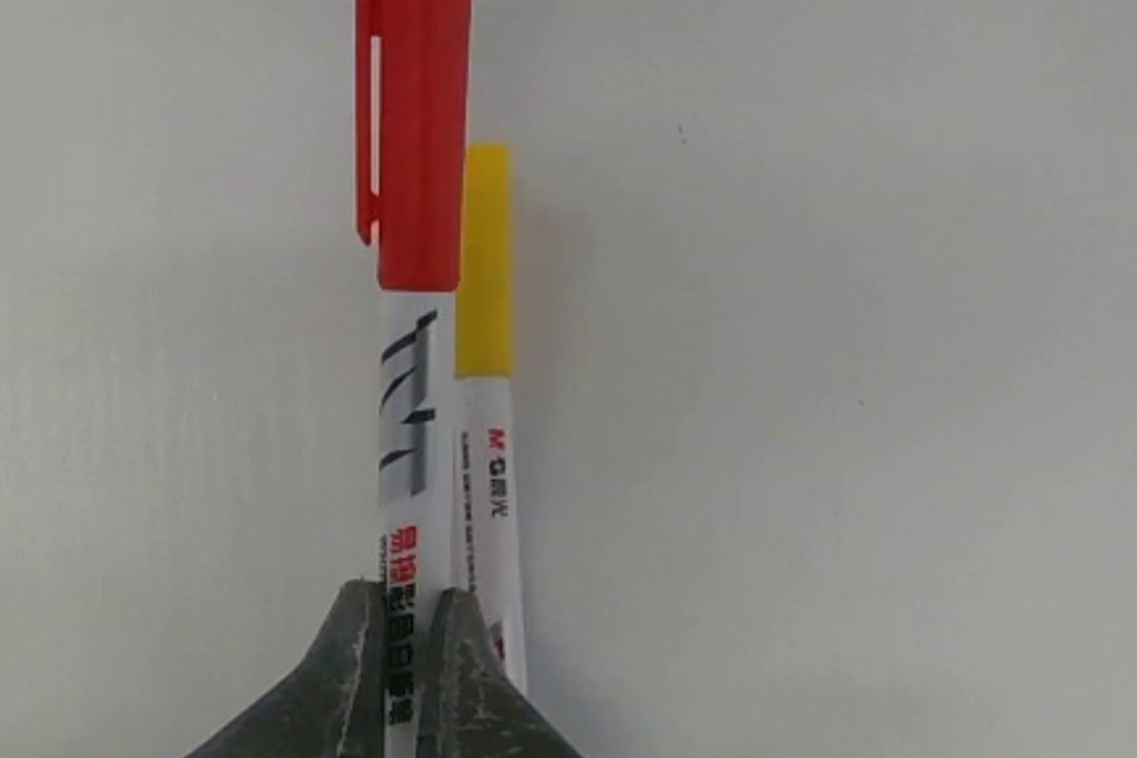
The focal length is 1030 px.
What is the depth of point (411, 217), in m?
0.131
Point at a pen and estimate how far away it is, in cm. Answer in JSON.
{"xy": [485, 564], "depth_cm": 17.5}
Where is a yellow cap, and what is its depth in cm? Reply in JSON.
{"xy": [485, 222], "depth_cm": 17.9}
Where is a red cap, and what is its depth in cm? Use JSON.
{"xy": [417, 9], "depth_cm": 12.7}
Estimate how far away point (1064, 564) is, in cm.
21.1
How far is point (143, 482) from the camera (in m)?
0.170
